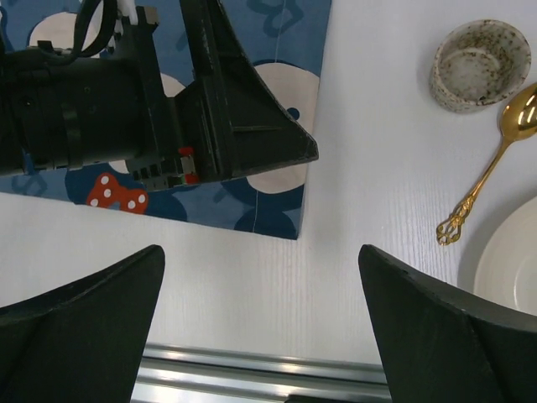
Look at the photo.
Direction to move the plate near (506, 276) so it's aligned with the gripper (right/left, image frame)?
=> Left.
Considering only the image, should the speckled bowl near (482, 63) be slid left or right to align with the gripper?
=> Left.
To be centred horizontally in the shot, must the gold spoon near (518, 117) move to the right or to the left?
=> Left.
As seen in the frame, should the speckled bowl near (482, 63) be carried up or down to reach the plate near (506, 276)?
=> Down.
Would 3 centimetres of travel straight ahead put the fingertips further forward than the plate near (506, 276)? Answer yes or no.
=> No.
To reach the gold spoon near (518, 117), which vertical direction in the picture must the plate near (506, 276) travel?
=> Up.
